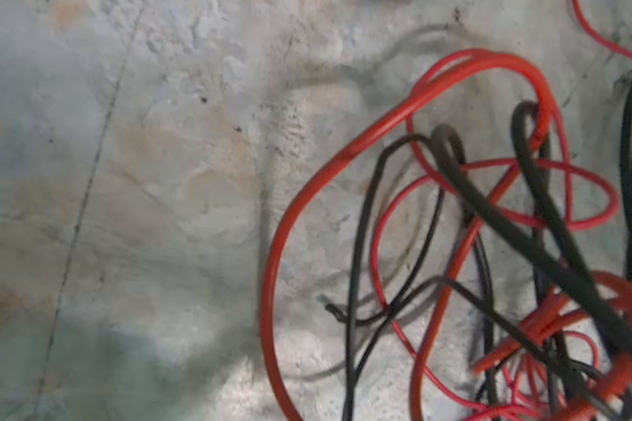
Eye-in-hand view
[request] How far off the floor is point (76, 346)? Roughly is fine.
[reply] 0 millimetres
